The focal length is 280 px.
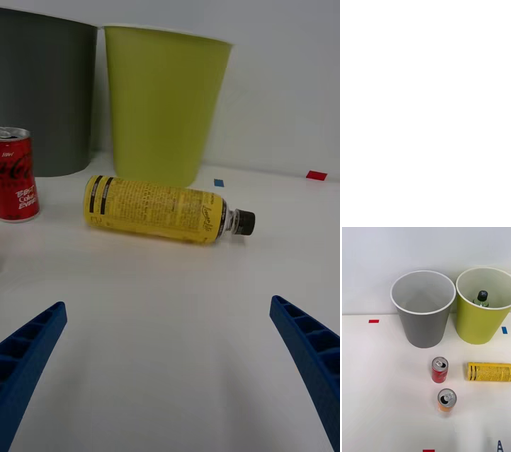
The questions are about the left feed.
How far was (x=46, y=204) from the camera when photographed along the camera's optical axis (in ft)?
1.293

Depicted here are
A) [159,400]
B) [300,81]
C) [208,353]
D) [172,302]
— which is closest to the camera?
[159,400]

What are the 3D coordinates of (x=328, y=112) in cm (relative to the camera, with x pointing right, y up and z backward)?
(32.9, 23.6, -56.8)

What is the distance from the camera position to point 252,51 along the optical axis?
20.17 inches

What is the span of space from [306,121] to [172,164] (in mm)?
325

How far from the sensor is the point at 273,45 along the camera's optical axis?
50.6 centimetres

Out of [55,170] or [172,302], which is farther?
[55,170]

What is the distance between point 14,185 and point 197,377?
0.281 metres

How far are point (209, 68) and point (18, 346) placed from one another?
1.336ft

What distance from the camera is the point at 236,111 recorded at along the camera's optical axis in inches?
22.53

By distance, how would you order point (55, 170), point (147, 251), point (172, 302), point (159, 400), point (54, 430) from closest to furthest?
point (54, 430)
point (159, 400)
point (172, 302)
point (147, 251)
point (55, 170)

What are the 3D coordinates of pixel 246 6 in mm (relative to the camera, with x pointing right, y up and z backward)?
(135, 382, -477)

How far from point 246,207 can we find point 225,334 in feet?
0.883

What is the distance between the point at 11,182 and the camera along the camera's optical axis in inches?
12.41

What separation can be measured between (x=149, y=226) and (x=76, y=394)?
187 mm

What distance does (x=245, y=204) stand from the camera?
1.566 ft

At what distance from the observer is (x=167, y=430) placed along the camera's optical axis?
0.172m

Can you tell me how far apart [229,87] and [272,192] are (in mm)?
226

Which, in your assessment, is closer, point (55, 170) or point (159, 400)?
point (159, 400)

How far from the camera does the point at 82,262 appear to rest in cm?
29.6

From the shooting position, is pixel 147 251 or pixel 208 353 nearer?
pixel 208 353

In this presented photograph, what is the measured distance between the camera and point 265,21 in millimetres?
487

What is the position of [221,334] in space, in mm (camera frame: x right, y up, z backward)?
(46, -94, -239)
